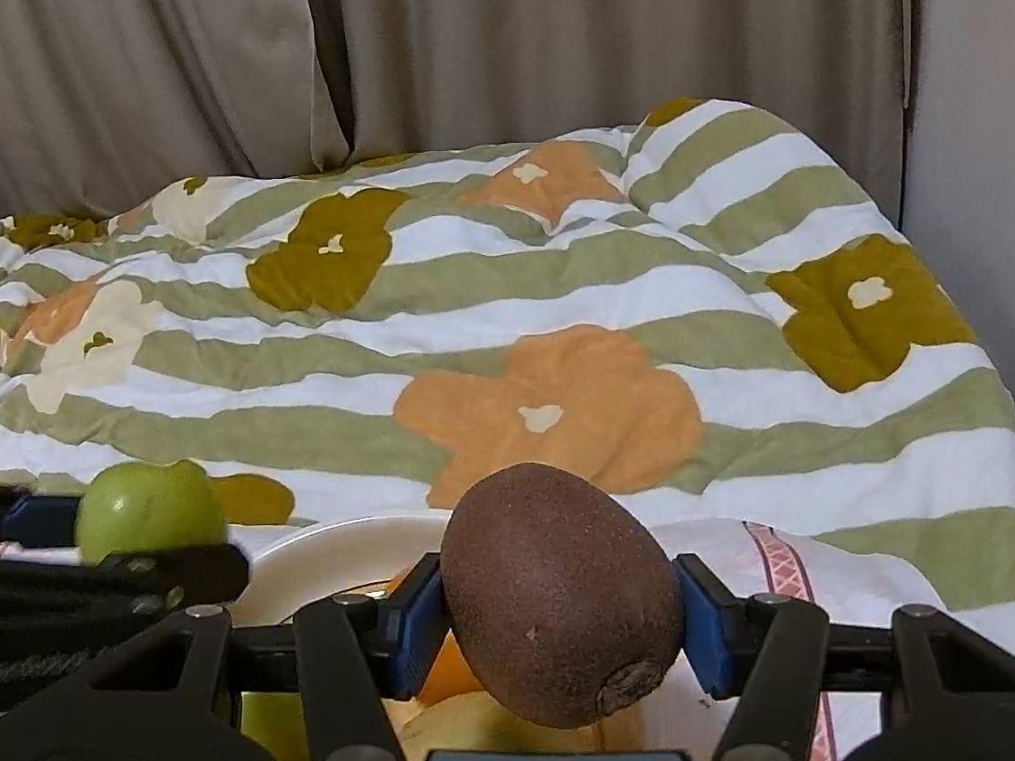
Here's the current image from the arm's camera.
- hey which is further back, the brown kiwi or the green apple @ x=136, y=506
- the green apple
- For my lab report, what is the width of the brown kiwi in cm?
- about 4.3 centimetres
